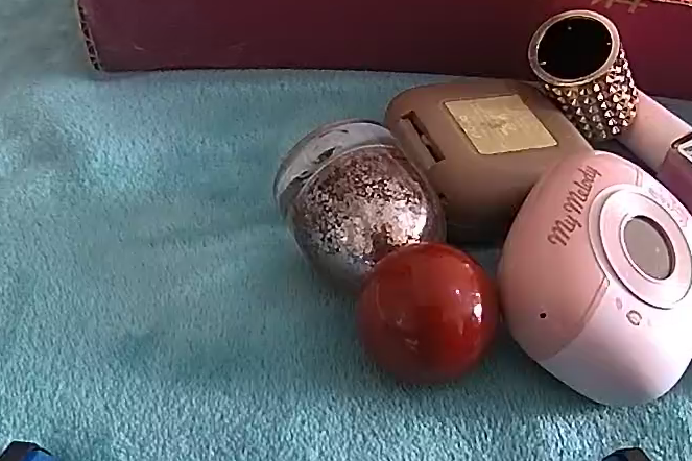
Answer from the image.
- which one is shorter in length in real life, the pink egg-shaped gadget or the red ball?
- the red ball
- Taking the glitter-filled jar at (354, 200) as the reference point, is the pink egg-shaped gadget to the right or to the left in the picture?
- right
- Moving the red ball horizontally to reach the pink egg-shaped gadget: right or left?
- right
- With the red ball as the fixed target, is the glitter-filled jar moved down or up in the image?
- down
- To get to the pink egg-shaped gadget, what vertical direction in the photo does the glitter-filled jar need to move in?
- down
